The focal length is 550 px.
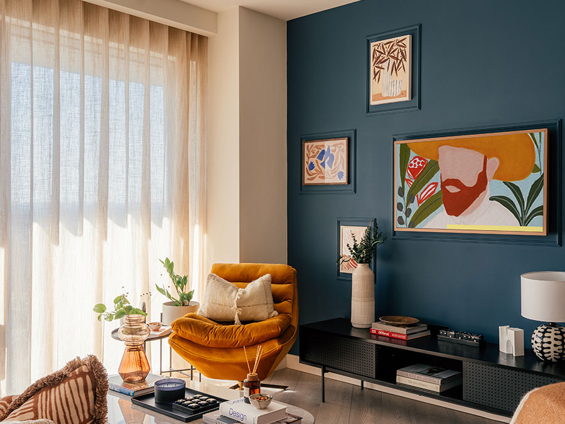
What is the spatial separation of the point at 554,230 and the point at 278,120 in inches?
92.7

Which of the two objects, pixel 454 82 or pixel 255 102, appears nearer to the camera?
pixel 454 82

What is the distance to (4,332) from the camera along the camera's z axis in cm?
345

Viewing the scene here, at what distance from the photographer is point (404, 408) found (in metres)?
3.58

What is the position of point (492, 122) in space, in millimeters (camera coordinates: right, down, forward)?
(1331, -565, 3439)

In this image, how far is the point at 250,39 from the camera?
4.40m

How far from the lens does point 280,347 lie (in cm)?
351

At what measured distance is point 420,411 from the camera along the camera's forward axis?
138 inches

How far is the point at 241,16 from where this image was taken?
4.33 meters

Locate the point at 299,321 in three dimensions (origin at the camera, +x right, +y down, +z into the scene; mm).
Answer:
(140, 912, 4616)

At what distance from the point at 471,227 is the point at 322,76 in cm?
174

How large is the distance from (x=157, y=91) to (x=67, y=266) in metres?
1.45

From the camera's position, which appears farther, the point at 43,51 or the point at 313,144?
the point at 313,144

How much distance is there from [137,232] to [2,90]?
4.20 ft

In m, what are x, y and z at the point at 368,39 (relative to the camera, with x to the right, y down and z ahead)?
(0.64, -1.29, 4.10)

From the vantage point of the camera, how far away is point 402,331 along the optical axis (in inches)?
135

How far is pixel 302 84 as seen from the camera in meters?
4.56

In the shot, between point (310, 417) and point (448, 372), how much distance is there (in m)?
1.47

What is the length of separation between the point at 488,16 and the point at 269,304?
236 centimetres

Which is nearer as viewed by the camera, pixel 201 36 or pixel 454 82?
pixel 454 82

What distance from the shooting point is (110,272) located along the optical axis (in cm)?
400
